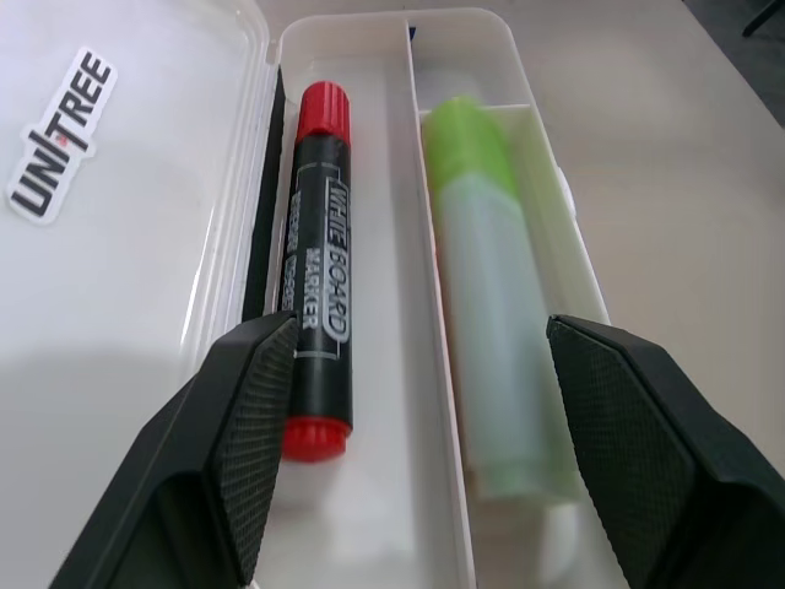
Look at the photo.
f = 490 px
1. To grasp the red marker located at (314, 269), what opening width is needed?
0.6 inches
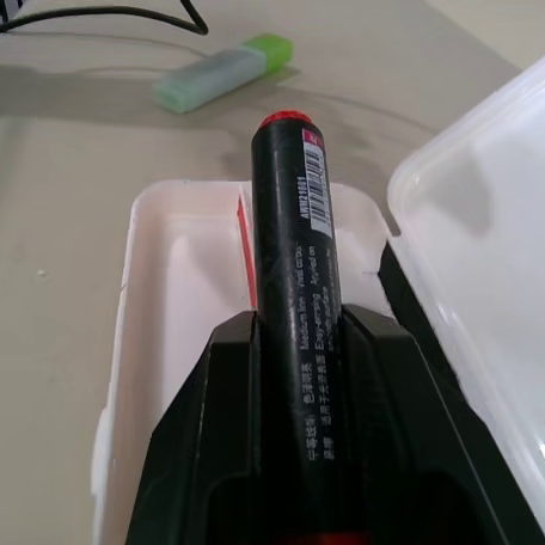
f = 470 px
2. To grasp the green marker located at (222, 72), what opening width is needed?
0.9 inches
